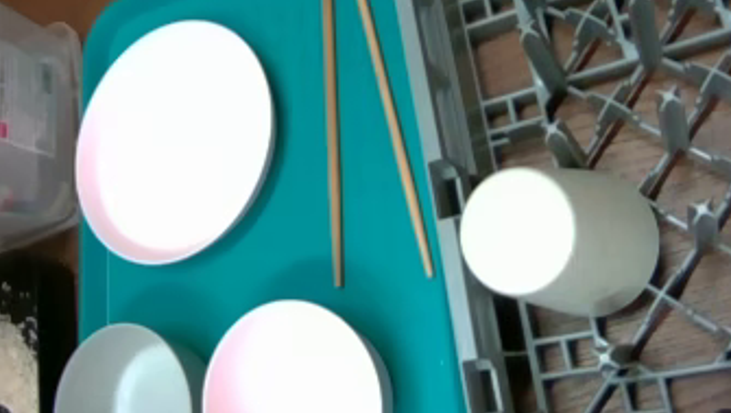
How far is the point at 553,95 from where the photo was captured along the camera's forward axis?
0.410 metres

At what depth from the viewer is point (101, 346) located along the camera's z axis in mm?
492

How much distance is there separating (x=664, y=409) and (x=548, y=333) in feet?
0.223

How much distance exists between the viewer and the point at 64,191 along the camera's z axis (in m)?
0.571

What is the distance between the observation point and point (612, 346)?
1.220ft

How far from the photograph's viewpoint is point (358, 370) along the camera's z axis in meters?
0.428

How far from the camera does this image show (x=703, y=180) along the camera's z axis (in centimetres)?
37.7

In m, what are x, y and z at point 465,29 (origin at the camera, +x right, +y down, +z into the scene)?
(0.063, -0.110, 0.440)

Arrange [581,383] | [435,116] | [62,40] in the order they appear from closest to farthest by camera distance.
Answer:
[435,116]
[581,383]
[62,40]

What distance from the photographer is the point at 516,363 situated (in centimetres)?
37.9

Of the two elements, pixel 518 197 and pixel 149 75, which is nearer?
pixel 518 197

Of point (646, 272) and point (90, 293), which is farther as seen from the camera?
point (90, 293)

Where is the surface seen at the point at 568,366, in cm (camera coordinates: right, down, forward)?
(10.9, 8.5, 38.2)

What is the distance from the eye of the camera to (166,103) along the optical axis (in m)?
0.549

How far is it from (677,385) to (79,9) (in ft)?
1.848

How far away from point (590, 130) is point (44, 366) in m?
0.421

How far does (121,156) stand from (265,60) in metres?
0.142

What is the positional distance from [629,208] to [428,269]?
133mm

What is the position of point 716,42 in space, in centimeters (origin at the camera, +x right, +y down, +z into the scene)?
(19.0, -8.8, 38.0)

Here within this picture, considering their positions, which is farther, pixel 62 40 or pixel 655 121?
pixel 62 40

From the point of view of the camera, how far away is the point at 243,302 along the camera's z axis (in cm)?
49.4

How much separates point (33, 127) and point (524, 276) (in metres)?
0.415

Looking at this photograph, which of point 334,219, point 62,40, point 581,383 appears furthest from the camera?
point 62,40
